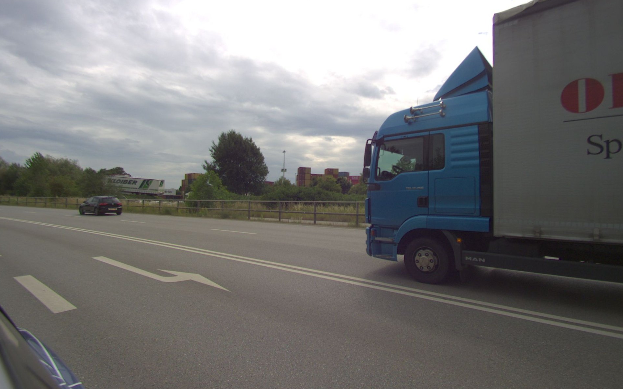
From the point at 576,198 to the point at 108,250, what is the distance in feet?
33.2

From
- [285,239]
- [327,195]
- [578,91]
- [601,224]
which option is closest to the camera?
[601,224]

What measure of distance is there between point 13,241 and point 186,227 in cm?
634

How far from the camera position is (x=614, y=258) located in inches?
153

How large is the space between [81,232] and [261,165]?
42.1 m

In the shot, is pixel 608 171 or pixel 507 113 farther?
pixel 507 113

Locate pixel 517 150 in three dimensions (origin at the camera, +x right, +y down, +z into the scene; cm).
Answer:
(291, -61, 466)

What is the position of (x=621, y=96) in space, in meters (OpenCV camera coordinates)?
(4.04, -1.25, 4.32)

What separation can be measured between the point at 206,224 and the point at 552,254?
15.1 m

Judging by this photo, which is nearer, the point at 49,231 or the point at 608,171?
the point at 608,171

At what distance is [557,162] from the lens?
4.30m

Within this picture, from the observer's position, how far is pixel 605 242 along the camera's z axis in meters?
3.95

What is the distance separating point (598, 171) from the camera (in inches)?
159

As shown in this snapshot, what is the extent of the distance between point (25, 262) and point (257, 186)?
4843 cm

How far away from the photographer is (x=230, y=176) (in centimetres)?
5232

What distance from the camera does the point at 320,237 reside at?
1161 centimetres

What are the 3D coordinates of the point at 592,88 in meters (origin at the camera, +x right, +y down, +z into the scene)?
(3.49, -1.28, 4.11)

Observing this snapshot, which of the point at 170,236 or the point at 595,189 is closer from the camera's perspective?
the point at 595,189

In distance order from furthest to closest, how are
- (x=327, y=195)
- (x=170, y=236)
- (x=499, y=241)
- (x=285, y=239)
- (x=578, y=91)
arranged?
(x=327, y=195)
(x=170, y=236)
(x=285, y=239)
(x=499, y=241)
(x=578, y=91)

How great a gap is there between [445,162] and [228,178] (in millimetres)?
50219

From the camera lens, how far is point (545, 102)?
4.44 m

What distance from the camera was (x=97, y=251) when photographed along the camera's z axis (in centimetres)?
871

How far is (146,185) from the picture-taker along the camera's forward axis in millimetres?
73889
